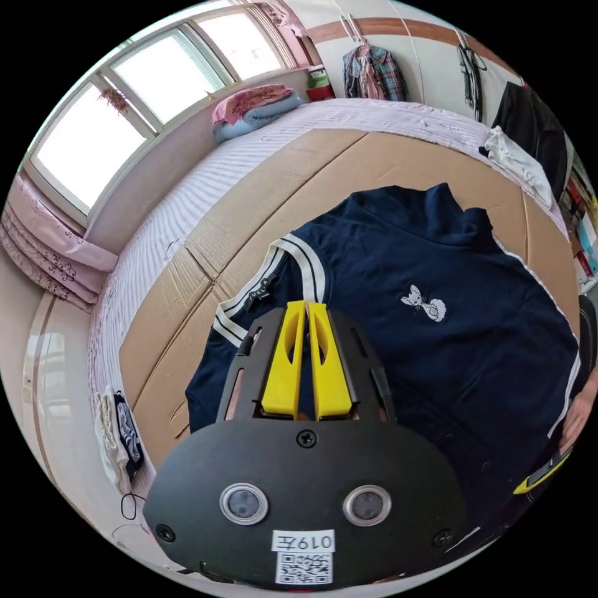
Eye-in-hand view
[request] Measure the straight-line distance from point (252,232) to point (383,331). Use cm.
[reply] 31.7
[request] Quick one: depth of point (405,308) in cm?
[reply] 19.2
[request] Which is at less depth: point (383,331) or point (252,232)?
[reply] point (383,331)
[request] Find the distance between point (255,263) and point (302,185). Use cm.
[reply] 22.6
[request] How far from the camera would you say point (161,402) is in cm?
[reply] 27.7
